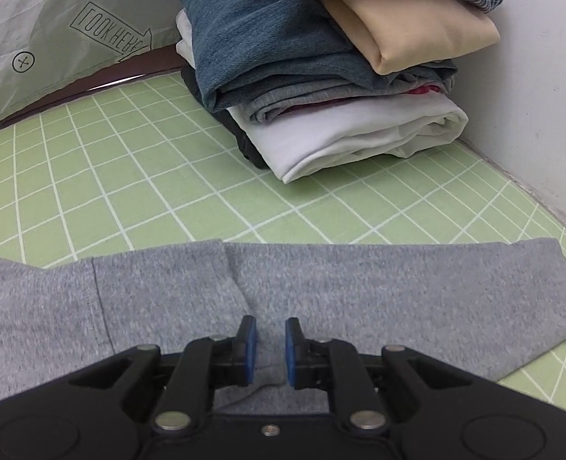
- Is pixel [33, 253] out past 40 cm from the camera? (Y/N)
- N
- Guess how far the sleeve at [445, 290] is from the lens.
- approximately 20.2 cm
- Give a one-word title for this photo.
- Laundry
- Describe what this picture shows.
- A black gripper with blue tips is in front of a grey garment laid on a green surface with a white grid, with a stack of folded clothes behind it.
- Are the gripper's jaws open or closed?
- The gripper's jaws are slightly open, with a narrow gap between the tips.
